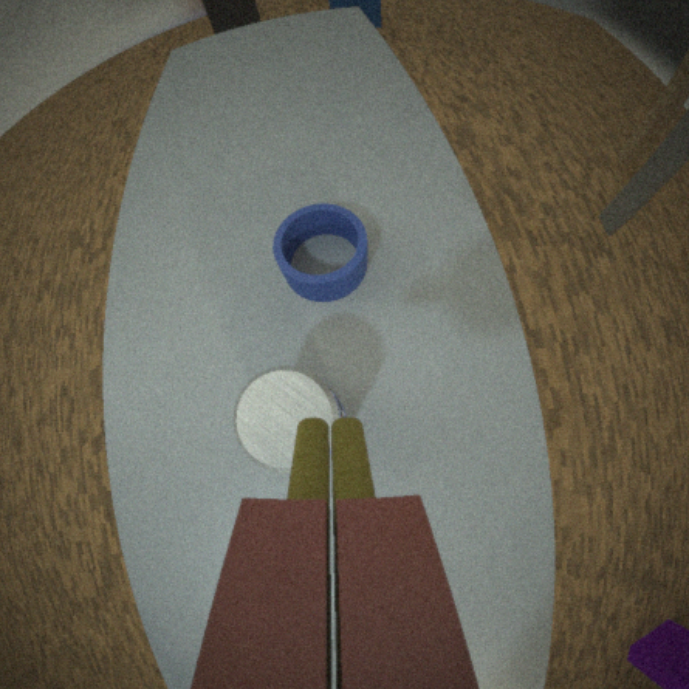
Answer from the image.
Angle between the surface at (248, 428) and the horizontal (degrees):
0°
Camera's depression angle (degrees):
75°
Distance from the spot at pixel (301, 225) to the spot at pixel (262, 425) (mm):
220 millimeters
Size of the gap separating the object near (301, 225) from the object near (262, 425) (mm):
88 millimeters
